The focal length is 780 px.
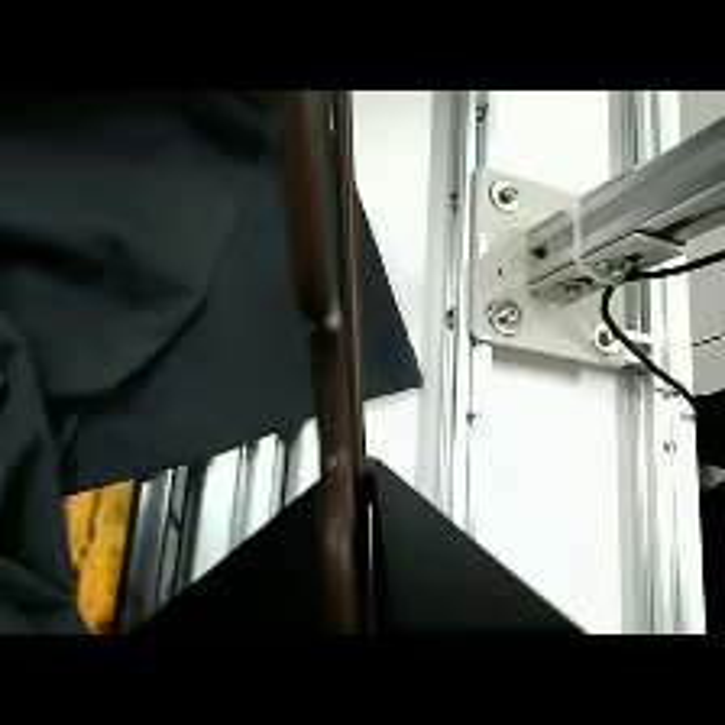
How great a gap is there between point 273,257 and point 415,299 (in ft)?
0.25

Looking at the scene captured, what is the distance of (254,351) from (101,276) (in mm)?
74

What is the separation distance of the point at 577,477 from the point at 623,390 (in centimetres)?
6.3

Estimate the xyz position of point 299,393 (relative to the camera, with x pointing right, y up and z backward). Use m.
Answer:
(-0.018, -0.009, -0.360)

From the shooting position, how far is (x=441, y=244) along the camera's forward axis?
412 mm

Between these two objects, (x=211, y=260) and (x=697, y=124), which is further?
(x=697, y=124)

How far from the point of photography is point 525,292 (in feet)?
1.33

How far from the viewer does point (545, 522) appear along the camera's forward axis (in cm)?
40.2

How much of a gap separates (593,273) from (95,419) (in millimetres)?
236

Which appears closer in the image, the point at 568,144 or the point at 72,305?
the point at 72,305

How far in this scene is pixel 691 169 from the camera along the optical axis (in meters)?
0.31

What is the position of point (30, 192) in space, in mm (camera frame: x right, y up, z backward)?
(-127, 75, -321)

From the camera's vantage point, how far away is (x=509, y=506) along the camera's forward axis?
15.52 inches

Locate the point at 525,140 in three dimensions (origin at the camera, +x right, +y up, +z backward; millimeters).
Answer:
(109, 136, -450)

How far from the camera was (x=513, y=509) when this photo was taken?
39.5cm

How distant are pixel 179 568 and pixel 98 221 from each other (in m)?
0.15

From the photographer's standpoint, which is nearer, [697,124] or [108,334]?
[108,334]

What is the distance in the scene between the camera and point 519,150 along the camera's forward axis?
446 millimetres

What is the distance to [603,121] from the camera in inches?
18.92

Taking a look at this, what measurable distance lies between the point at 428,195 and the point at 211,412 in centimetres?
16.9

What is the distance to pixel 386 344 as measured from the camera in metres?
0.38
